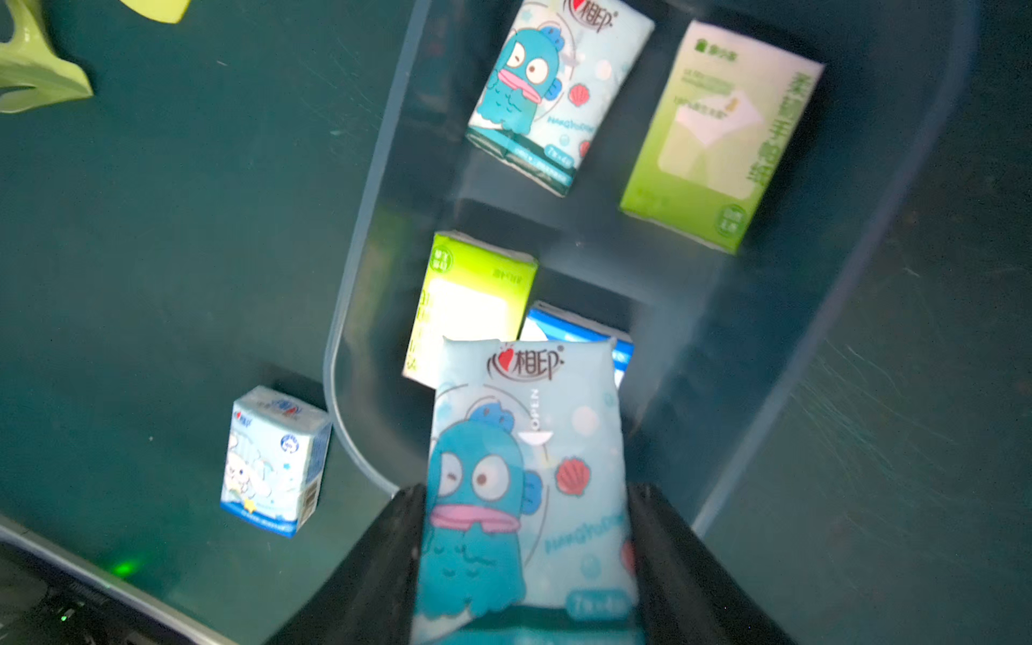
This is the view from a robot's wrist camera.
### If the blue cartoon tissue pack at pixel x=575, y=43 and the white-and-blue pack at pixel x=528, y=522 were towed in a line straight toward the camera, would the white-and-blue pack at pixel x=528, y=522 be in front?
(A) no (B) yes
B

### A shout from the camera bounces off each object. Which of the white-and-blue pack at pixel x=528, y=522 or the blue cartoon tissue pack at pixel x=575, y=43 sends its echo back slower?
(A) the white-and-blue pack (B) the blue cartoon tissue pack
B

